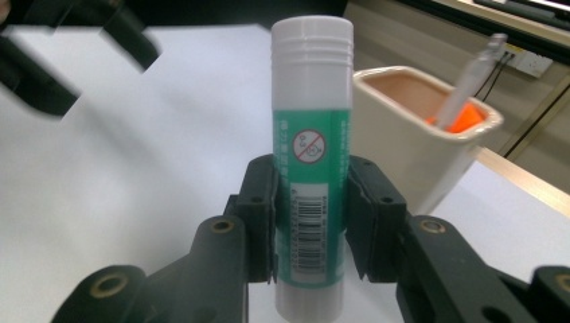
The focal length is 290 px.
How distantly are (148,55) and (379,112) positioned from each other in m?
0.176

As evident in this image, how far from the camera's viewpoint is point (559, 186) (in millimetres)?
1184

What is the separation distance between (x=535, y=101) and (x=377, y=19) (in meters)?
0.794

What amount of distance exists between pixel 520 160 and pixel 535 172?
0.072 metres

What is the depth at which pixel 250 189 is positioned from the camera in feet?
0.263

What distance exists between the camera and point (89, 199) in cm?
19.9

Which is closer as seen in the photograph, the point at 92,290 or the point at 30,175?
the point at 92,290

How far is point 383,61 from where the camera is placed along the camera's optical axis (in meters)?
1.540

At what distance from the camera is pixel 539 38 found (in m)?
0.796

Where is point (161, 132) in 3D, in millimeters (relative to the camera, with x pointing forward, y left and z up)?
(269, 113, 26)

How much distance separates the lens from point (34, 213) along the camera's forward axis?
0.603 ft

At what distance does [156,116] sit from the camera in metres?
0.287

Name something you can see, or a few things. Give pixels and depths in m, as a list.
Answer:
- grey pen (471,81): 0.167 m
- cup (416,144): 0.154 m

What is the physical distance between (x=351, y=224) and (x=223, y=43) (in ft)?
1.469

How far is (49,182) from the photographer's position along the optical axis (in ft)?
0.666

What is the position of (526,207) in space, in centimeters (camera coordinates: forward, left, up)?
(29.9, -24.9, -4.9)

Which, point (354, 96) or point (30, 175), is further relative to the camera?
point (30, 175)
